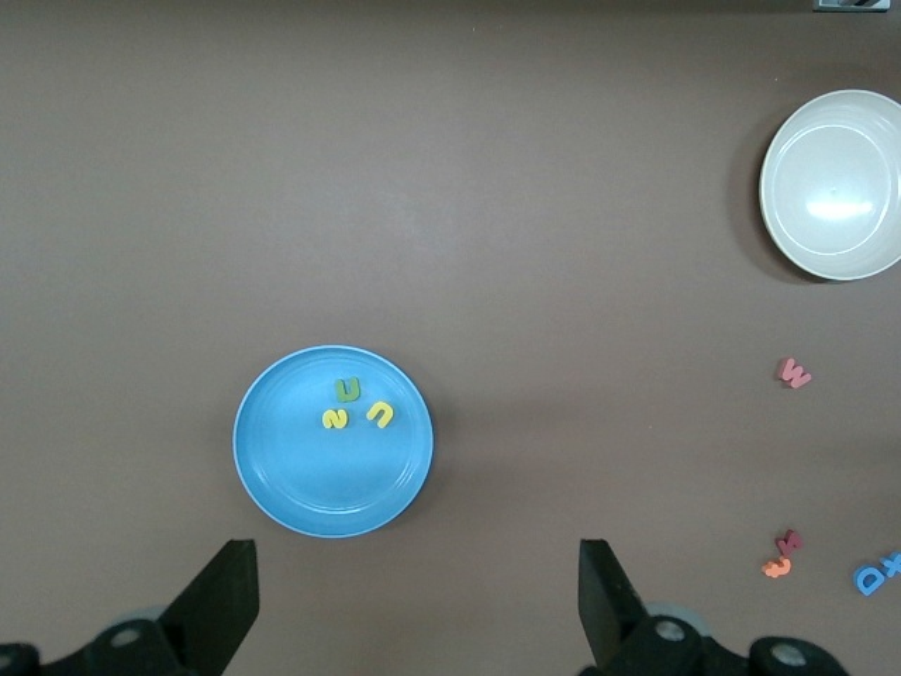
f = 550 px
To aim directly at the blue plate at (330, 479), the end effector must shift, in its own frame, down.
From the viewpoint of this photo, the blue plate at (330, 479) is 56.8cm away.
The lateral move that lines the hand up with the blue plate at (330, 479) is 12.0cm to the left.
